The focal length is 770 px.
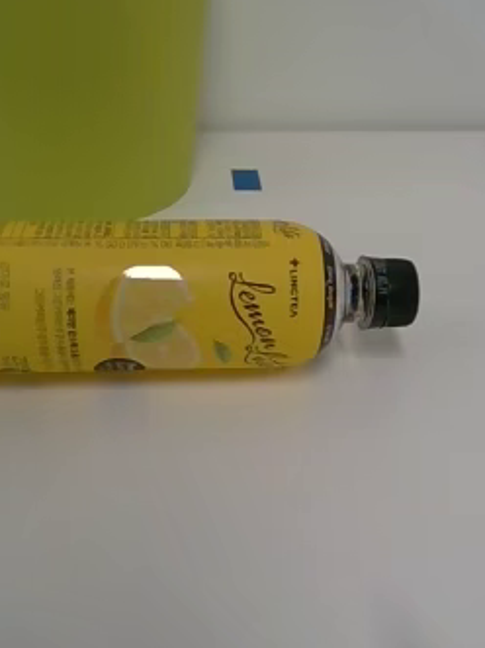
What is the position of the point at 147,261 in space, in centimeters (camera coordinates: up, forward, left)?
(2.4, 30.1, 3.7)

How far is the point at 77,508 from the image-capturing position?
0.269 meters

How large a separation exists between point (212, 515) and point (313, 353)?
86 millimetres

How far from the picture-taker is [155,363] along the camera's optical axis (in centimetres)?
31.6

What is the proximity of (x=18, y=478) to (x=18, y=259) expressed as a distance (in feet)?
0.275

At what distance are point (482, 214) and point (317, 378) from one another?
0.727ft

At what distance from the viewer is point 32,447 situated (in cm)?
29.5

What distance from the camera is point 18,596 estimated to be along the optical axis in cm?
23.8

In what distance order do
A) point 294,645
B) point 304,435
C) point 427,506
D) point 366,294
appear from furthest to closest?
point 366,294
point 304,435
point 427,506
point 294,645

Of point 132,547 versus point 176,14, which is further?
point 176,14

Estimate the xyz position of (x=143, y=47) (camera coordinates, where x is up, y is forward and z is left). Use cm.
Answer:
(14.9, 41.3, 5.3)

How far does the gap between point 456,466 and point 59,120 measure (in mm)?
275

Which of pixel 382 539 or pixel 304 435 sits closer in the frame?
pixel 382 539

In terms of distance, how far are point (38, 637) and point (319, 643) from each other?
0.275ft

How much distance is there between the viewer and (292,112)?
0.620 m

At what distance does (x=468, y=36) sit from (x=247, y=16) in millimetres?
175

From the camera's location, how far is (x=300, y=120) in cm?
62.5

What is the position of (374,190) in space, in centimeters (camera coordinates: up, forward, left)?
(9.0, 52.3, -8.9)

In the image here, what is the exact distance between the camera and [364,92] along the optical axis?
0.616 meters

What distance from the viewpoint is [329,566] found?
253 millimetres

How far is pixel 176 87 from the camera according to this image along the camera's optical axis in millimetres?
448

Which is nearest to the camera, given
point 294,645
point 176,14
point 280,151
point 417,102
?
point 294,645

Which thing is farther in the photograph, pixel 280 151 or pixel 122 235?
pixel 280 151
